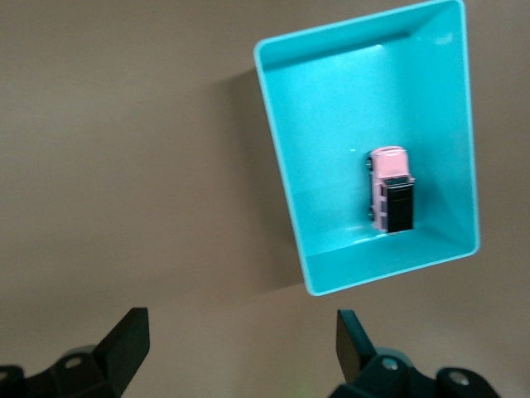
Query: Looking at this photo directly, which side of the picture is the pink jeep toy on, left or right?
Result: Right
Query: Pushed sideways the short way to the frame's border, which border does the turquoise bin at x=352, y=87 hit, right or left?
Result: Right
